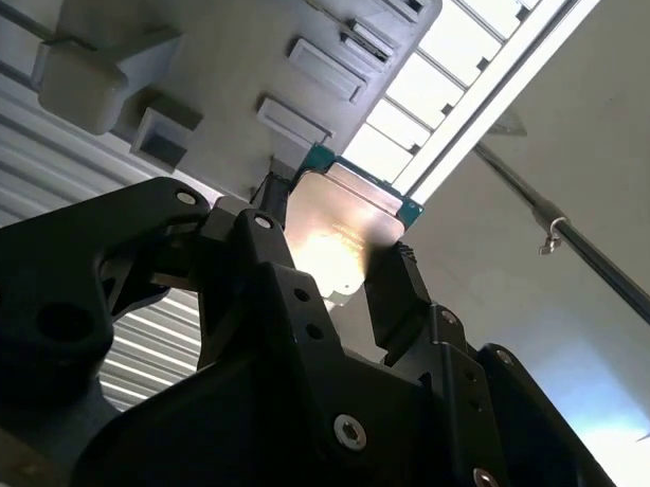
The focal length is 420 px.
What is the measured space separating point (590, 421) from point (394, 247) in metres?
2.466

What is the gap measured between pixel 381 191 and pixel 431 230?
4.218ft

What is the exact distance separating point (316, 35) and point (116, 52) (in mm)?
143

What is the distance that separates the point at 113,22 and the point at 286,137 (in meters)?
0.141

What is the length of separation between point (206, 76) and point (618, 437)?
2687mm

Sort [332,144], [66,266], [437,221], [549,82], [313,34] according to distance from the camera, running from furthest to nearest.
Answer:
1. [437,221]
2. [549,82]
3. [332,144]
4. [313,34]
5. [66,266]

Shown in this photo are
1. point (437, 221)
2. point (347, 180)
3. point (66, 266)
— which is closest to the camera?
point (66, 266)

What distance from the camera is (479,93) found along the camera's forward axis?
1.069ft

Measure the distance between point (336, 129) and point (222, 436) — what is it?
29.2 centimetres

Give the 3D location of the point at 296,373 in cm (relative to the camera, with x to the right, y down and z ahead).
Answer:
(-0.5, 2.1, 6.8)

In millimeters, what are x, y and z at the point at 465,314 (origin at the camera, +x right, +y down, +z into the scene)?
(539, 275, 1608)

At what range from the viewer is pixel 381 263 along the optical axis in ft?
0.487

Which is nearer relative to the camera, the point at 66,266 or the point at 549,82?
the point at 66,266

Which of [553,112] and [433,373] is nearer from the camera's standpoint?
[433,373]

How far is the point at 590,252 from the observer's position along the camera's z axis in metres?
0.433

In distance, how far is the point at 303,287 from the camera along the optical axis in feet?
0.289

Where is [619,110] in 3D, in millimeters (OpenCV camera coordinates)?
(844, -381, 1187)

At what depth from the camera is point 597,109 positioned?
3.876ft

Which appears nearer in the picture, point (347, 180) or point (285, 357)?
point (285, 357)

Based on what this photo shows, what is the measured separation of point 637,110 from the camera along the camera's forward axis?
1.191 m

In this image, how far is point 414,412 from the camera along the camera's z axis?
8.2cm

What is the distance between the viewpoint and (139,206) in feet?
0.307

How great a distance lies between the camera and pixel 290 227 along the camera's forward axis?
0.144 metres
